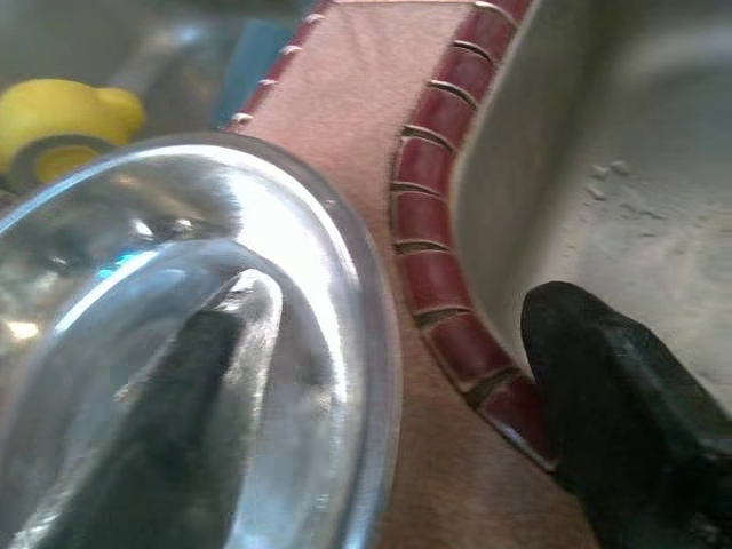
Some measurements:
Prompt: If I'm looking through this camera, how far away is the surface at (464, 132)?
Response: 14.6 centimeters

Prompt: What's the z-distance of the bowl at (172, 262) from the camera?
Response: 15.0 centimeters

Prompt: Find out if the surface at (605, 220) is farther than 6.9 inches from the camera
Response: Yes

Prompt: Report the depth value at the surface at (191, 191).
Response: 13.8 centimeters

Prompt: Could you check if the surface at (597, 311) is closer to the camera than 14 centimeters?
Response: Yes

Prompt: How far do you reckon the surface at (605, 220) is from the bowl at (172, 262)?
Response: 24.4 centimeters

